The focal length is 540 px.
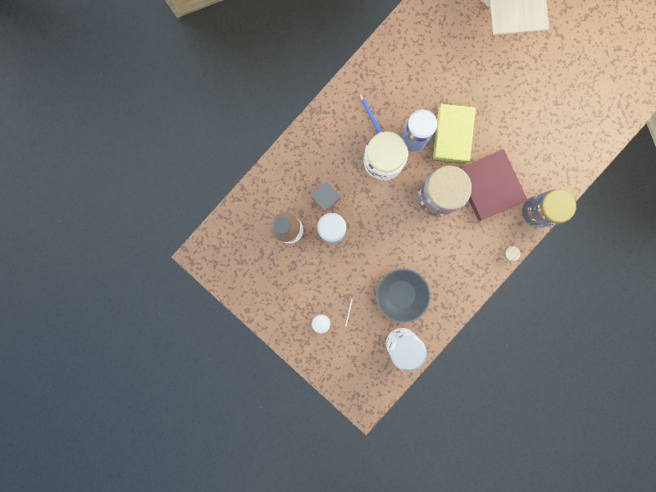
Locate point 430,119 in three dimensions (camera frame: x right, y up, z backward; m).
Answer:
(0.188, 0.233, -0.990)

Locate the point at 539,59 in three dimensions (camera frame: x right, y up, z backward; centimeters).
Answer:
(44.1, 38.8, -112.1)

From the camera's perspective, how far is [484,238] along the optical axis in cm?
111.3

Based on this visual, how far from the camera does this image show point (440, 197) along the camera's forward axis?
0.986 metres

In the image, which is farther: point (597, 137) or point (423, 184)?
point (597, 137)

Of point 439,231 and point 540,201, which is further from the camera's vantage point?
point 439,231

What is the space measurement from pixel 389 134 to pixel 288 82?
3.847 ft

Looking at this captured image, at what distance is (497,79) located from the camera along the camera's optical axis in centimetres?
112.2

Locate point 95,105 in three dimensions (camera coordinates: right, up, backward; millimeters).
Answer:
(-911, 551, -2110)

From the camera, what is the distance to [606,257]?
6.665ft

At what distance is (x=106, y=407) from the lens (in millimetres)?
2073

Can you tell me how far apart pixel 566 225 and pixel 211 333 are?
1410 millimetres

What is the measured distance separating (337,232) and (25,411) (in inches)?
68.73

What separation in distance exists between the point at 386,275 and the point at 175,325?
1243 millimetres

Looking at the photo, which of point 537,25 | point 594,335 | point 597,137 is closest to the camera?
point 537,25

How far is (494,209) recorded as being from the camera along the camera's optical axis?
3.568ft

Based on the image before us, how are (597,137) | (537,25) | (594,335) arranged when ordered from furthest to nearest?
(594,335) > (597,137) > (537,25)

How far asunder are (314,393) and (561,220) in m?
1.309

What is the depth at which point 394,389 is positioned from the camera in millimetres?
1109

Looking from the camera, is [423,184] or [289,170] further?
[289,170]

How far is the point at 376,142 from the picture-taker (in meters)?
1.030

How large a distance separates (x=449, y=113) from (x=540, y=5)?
250mm

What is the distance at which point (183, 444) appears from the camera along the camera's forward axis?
2059mm
